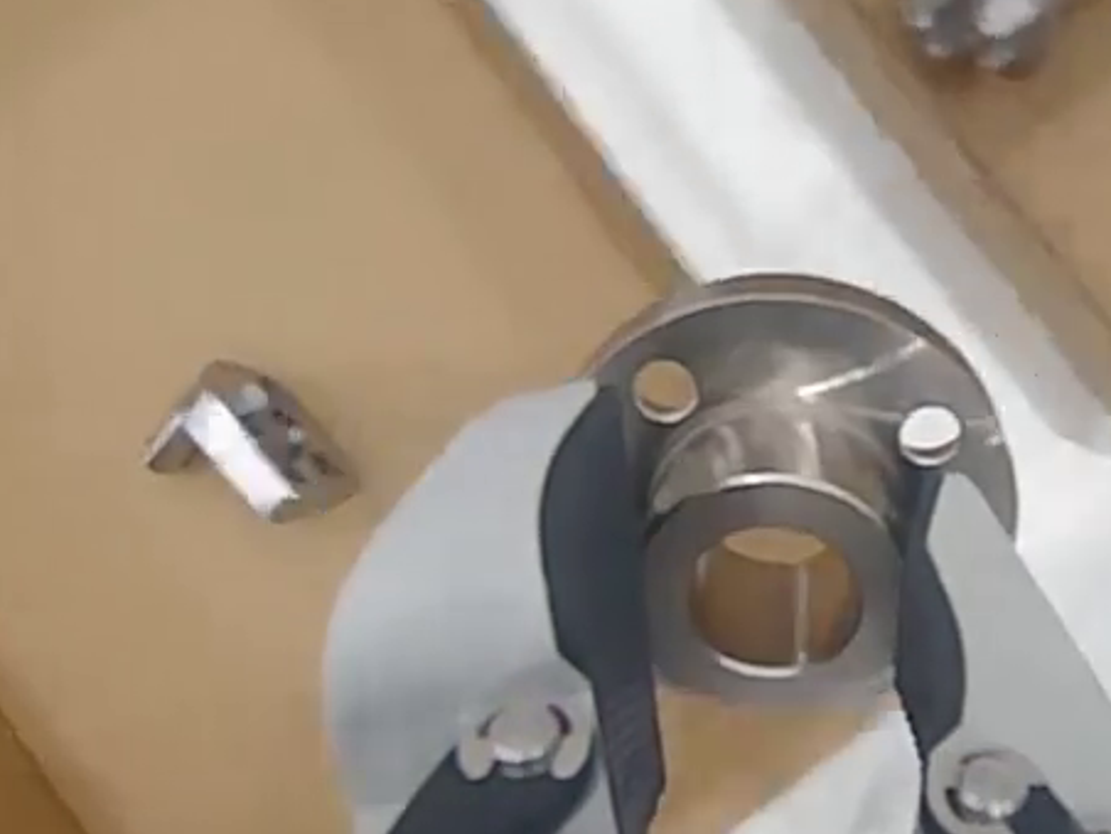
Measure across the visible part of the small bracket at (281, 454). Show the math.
Physical size: about 4.3 cm
Edges: (174, 407), (349, 485)
Size in the image = sqrt((349 - 174)^2 + (485 - 407)^2) = 192 px
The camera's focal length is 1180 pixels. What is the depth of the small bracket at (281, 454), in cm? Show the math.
Depth = focal length * physical size / size in the image = 1180 * 4.3 / 192 = 26.4 cm
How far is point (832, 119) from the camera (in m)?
0.281
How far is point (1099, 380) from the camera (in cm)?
25.2
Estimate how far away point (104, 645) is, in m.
0.293
